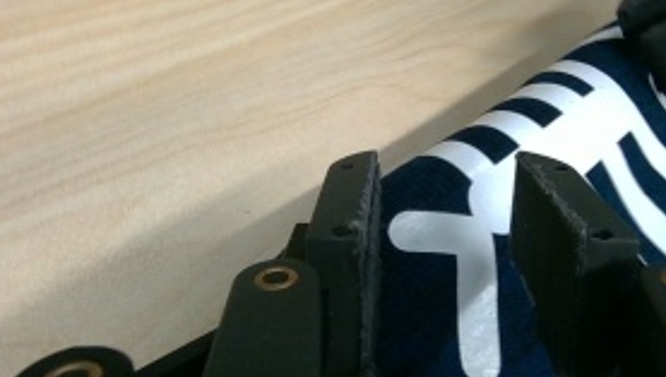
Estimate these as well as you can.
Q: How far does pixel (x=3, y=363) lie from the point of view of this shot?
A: 124 millimetres
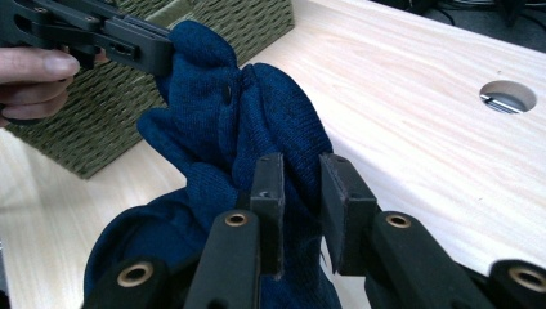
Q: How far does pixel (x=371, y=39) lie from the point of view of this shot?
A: 397 millimetres
